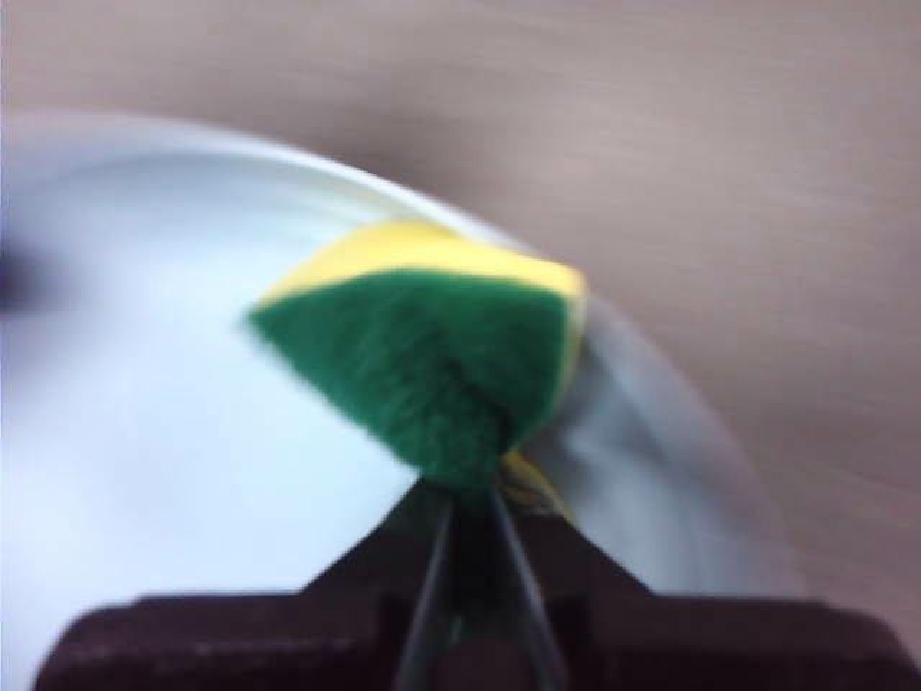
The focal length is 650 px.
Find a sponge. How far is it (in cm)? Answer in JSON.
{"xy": [436, 334], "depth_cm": 12.0}
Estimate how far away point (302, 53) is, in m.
0.349
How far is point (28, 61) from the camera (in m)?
0.359
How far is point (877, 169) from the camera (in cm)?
31.4
